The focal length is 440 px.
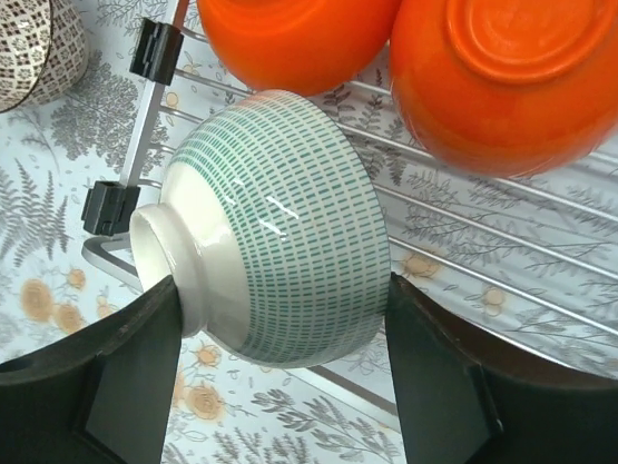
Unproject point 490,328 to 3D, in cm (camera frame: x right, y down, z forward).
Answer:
(10.6, 5.7, 26.0)

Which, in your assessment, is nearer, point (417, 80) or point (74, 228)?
point (417, 80)

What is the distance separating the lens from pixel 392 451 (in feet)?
0.94

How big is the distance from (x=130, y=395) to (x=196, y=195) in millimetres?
65

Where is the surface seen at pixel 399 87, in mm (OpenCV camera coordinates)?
(39, -63, 192)

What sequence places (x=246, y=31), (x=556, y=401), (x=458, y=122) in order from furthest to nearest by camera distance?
(x=246, y=31) > (x=458, y=122) > (x=556, y=401)

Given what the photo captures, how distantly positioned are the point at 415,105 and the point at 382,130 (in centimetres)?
8.4

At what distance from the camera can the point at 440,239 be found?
0.26 m

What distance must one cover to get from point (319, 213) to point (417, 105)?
8.5 cm

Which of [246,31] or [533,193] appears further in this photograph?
[533,193]

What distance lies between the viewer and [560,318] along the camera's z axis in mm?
247

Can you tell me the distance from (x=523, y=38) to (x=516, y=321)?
0.17 m

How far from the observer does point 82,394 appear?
0.07 metres

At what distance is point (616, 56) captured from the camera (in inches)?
5.85

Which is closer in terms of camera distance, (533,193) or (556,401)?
(556,401)

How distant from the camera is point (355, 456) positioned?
29.6cm

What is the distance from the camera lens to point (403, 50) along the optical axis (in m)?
0.18

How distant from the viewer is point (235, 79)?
0.30m

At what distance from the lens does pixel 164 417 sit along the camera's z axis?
11.4cm

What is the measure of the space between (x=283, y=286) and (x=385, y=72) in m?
0.18

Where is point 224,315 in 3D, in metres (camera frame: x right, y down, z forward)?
(-0.027, 0.026, 0.137)

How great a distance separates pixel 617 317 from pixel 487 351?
0.666 ft

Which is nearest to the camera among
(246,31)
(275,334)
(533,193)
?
(275,334)
